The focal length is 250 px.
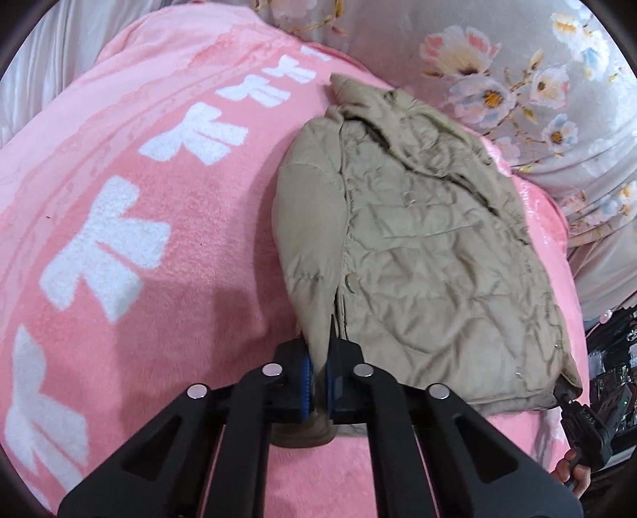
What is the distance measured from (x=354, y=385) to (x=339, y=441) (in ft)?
0.326

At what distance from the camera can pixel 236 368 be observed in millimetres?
136

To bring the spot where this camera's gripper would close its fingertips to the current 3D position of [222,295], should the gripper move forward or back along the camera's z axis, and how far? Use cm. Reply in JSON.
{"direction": "forward", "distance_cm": 2.6}

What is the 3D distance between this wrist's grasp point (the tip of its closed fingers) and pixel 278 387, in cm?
6.0

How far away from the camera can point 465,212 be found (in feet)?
0.911

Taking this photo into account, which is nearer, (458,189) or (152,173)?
(152,173)

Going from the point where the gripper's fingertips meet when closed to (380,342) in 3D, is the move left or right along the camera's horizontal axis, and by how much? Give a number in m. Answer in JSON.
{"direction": "right", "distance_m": 0.043}

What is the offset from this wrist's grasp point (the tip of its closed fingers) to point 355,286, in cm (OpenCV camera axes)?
(2.7, -1.5, 4.5)

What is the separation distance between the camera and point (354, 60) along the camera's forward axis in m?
0.496

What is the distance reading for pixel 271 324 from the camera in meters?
0.159

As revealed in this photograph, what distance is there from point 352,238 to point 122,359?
194 millimetres

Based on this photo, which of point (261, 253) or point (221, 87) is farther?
point (221, 87)

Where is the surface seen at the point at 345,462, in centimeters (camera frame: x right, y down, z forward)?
(1.9, 14.0, 12.4)

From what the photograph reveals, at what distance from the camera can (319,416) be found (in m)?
0.089

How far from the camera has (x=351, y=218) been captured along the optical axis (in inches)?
8.17

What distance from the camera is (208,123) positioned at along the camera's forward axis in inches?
9.16

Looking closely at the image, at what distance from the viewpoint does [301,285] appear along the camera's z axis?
0.118 m

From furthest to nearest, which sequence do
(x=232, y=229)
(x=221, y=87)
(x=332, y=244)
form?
1. (x=221, y=87)
2. (x=232, y=229)
3. (x=332, y=244)

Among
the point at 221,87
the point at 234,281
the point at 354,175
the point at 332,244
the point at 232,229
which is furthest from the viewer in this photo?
the point at 221,87

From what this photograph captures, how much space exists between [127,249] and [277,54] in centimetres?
49.2

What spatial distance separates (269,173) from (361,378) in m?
0.208

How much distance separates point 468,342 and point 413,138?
311 mm

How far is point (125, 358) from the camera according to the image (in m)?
0.109

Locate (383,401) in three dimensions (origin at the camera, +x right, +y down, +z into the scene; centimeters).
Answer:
(1.9, 4.2, 6.2)

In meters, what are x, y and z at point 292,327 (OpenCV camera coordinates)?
(-0.018, 0.047, 0.162)

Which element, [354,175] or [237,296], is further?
[354,175]

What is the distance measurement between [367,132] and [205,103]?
0.221 meters
